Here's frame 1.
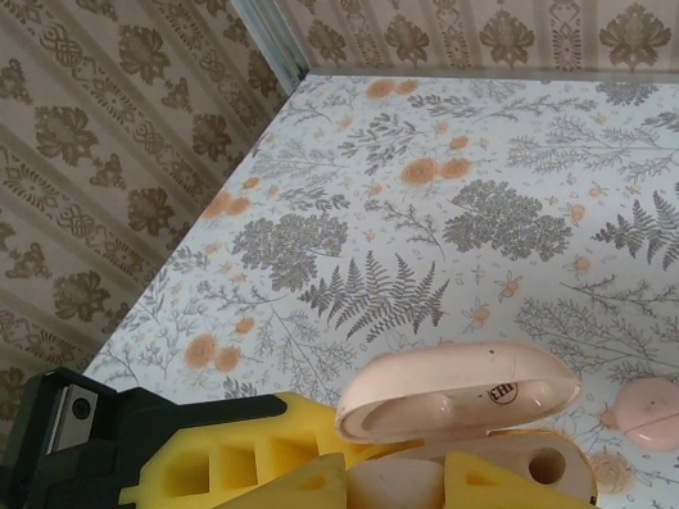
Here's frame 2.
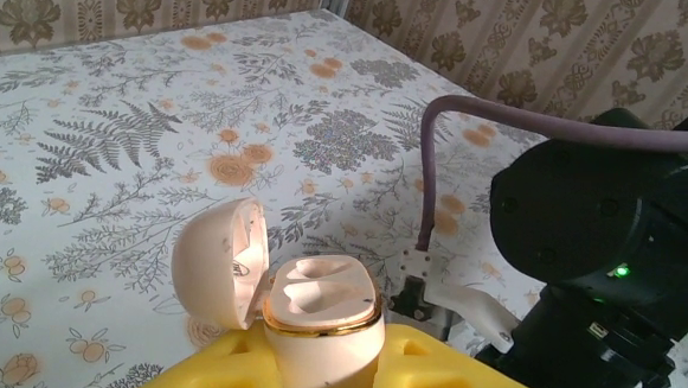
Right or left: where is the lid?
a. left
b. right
a
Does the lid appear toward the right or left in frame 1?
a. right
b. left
a
